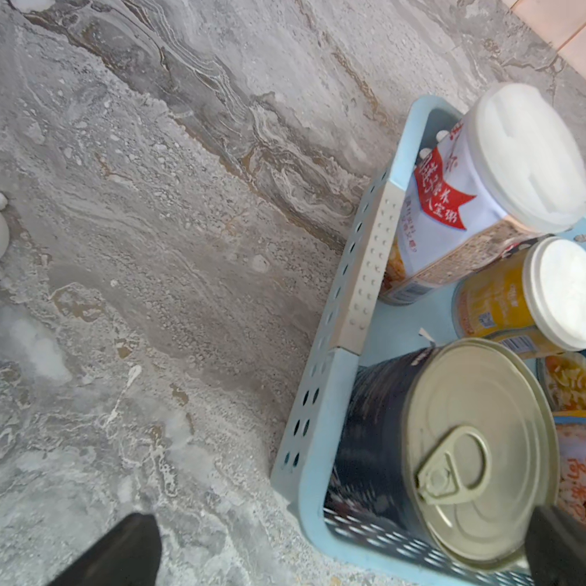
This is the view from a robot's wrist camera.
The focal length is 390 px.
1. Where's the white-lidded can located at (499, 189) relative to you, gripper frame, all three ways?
0.061 m to the right, 0.054 m up, 0.094 m forward.
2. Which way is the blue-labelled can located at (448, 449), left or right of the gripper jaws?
Right.
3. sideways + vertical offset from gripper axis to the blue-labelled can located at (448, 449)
0.040 m to the right, 0.028 m down.
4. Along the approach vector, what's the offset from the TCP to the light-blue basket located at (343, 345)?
0.077 m.
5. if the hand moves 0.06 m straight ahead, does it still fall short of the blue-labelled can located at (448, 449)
No.
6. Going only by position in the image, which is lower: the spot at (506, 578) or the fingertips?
The spot at (506, 578).
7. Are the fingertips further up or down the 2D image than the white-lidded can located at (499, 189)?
Down.
